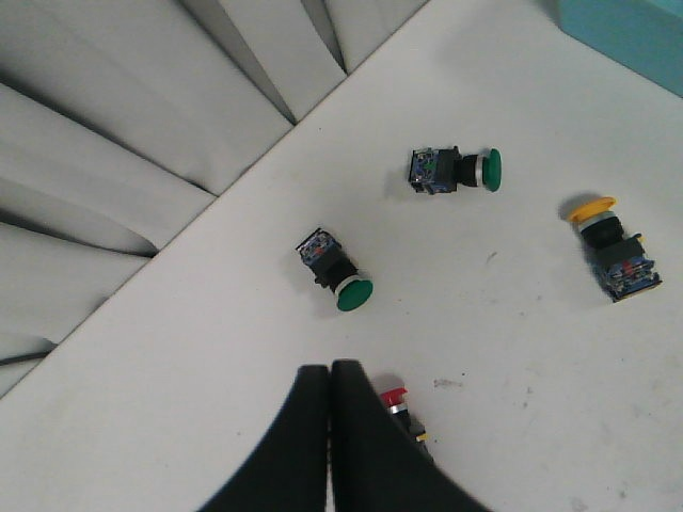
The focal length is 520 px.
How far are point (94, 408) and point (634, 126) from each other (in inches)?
23.10

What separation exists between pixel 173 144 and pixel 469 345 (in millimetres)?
314

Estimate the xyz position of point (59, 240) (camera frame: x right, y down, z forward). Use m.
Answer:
(-0.250, 0.007, 0.465)

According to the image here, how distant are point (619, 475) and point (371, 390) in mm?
386

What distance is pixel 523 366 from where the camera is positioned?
428 mm

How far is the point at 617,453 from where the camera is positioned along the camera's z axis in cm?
39.1

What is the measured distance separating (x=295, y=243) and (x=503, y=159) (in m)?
0.215

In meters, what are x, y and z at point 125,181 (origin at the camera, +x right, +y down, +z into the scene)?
(-0.184, -0.043, 0.446)

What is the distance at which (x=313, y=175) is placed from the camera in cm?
54.9

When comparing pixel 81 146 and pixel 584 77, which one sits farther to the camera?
pixel 584 77

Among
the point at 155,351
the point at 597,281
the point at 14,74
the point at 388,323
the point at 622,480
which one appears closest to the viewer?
the point at 14,74

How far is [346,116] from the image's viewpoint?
0.552 meters

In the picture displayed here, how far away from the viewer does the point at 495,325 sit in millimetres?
444

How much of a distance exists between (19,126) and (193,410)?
11.89 inches

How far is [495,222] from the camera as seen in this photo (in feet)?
1.542

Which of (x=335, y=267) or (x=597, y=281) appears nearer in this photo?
(x=597, y=281)

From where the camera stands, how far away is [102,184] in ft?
1.402

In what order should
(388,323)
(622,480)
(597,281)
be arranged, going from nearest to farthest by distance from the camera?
(622,480), (597,281), (388,323)

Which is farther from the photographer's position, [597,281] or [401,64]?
[401,64]

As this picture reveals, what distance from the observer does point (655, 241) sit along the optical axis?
42.0cm

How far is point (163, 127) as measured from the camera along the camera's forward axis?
0.445 m

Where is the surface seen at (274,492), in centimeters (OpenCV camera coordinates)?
(-0.8, 3.2, 6.4)

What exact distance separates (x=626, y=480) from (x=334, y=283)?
0.271 m
